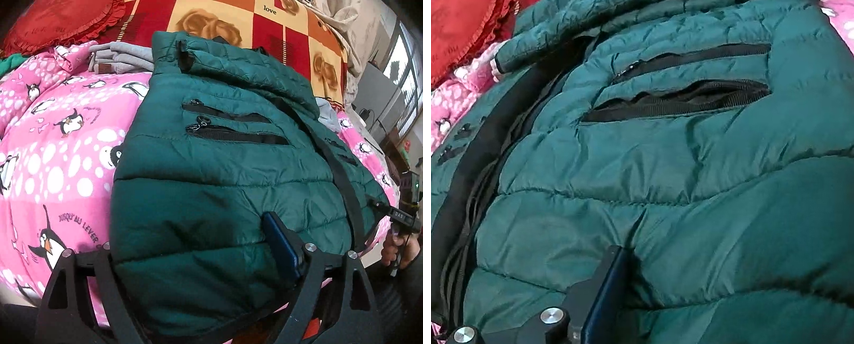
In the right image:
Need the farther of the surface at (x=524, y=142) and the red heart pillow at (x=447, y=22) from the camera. red heart pillow at (x=447, y=22)
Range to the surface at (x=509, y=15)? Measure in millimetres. 654
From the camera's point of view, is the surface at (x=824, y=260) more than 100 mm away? No
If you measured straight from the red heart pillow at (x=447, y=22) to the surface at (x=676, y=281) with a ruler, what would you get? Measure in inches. 33.6
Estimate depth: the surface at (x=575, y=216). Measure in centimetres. 14.1
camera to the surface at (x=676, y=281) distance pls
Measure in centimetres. 9.5
